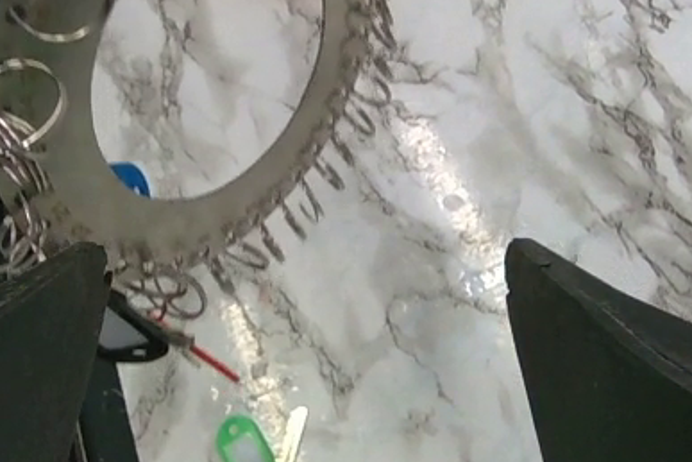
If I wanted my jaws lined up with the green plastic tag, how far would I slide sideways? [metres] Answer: 0.037 m to the left.
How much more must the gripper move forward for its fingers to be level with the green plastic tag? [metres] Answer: 0.036 m.
